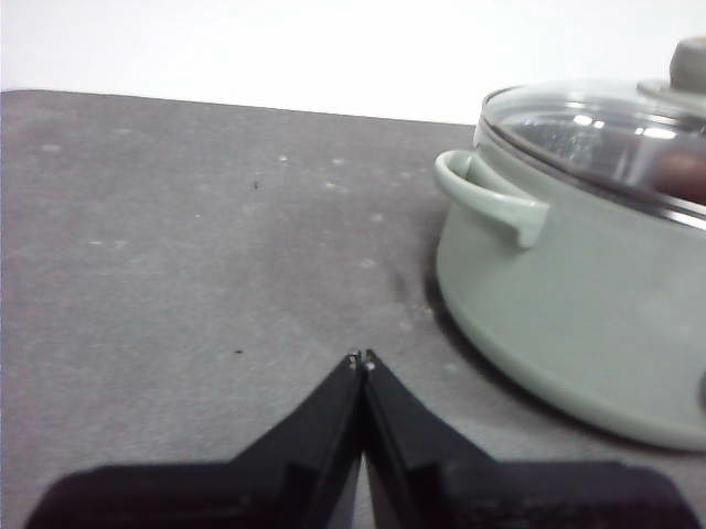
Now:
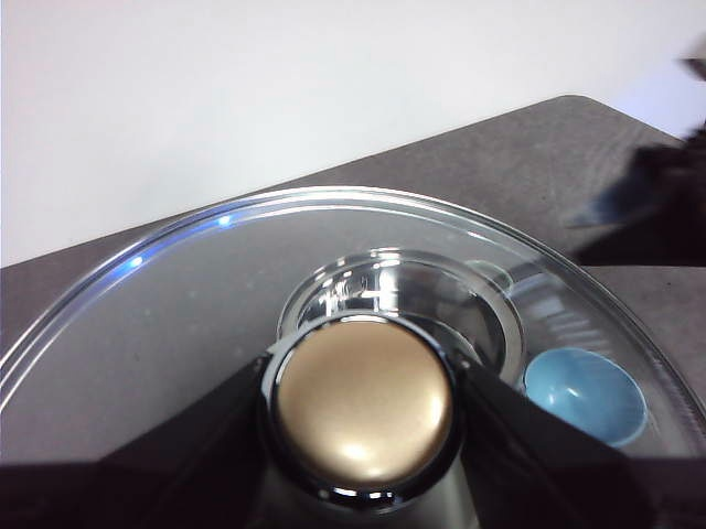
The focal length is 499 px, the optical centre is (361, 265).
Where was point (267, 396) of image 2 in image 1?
on the gripper
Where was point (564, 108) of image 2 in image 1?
out of view
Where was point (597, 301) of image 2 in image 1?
moved
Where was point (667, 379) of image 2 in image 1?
moved
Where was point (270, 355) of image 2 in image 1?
on the gripper
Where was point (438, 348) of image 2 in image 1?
moved
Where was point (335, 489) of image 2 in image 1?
moved
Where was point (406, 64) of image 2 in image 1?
[655, 27]
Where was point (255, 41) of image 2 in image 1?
out of view
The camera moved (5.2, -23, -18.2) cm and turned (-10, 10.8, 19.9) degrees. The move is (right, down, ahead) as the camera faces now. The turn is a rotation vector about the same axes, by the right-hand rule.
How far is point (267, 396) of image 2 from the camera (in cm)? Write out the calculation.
Match in image 1: it moves with the camera, so can't triangulate
Depth by eye: about 10.9 cm
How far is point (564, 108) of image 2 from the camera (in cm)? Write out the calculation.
Match in image 1: out of view, so can't triangulate
Depth by eye: about 110.0 cm
